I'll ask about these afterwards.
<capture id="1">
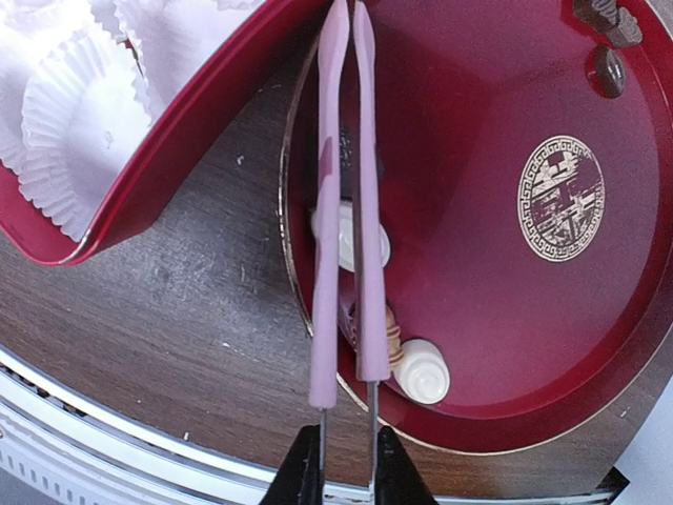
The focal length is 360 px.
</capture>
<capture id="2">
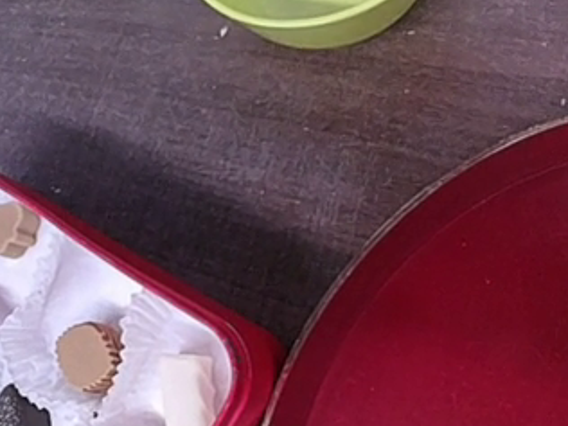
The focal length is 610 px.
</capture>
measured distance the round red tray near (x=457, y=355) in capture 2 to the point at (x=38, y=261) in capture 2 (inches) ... 7.5
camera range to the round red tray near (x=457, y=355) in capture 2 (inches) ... 8.5
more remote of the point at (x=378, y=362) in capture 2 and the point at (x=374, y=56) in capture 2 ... point at (x=374, y=56) in capture 2
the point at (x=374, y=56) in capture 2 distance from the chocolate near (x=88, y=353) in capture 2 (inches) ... 6.9
